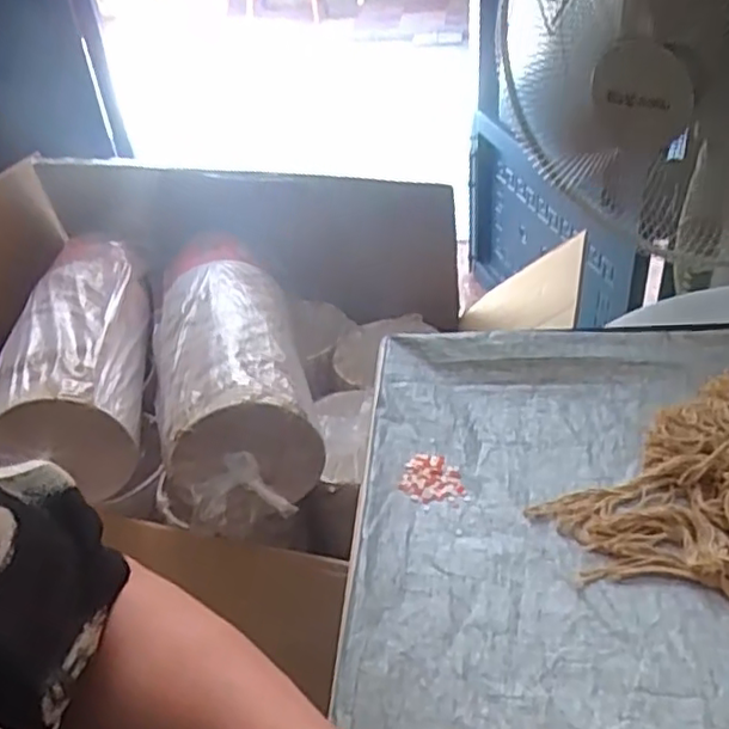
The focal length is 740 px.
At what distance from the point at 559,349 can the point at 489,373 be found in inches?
2.70

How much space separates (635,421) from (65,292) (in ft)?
2.239

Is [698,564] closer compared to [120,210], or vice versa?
[698,564]

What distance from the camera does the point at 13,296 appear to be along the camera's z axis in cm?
111.2

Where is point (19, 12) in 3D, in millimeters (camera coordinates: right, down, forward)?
(-767, -784, 1596)

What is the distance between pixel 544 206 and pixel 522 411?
3.262 ft

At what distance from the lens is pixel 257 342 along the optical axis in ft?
2.644

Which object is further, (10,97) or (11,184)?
(10,97)

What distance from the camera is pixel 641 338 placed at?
0.691m

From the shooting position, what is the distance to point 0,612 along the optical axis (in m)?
0.291

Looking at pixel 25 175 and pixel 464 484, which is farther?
pixel 25 175

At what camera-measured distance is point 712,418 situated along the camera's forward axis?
58.9 centimetres

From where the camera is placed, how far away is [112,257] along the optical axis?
3.158 feet

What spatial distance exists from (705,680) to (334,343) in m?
0.691

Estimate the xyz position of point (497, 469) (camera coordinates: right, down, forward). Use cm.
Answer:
(10.8, 8.5, 60.3)

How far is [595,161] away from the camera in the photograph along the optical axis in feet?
3.049

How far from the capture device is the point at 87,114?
172.3cm

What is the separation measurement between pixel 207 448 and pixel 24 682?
0.439 m

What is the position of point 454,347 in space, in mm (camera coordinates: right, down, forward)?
(85, -17, 696)

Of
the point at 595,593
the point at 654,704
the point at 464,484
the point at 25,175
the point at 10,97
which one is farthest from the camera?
the point at 10,97

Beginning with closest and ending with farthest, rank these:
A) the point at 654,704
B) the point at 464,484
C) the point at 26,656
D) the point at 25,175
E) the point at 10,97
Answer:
the point at 26,656
the point at 654,704
the point at 464,484
the point at 25,175
the point at 10,97

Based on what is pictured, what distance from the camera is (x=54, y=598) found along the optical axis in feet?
1.061

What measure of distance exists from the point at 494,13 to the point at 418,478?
82.7 centimetres
